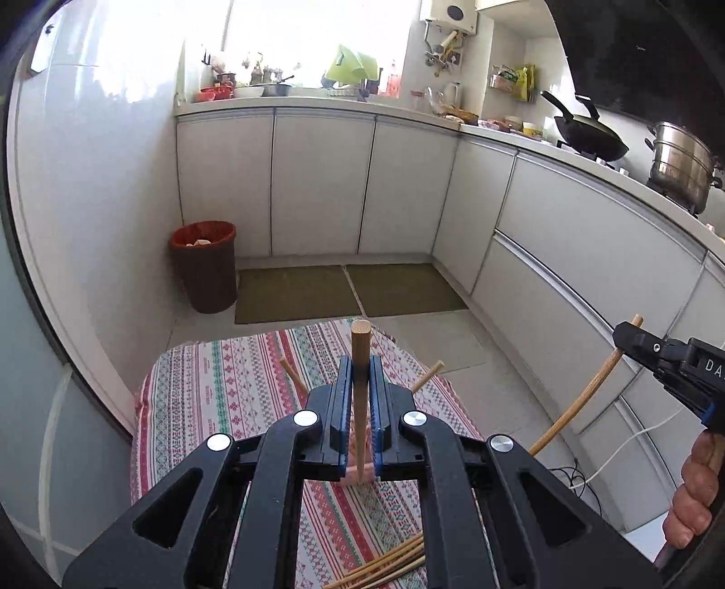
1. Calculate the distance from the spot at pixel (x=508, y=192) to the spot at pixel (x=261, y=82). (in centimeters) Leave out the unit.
140.2
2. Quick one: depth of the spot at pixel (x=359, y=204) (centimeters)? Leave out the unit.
118.3
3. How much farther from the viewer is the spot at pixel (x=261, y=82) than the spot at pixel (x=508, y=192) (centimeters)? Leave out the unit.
28.5
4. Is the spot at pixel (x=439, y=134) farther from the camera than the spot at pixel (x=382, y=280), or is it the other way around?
spot at pixel (x=382, y=280)
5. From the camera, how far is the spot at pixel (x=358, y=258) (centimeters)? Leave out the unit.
137.5
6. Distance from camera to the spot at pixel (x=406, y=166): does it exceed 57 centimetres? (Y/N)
Y
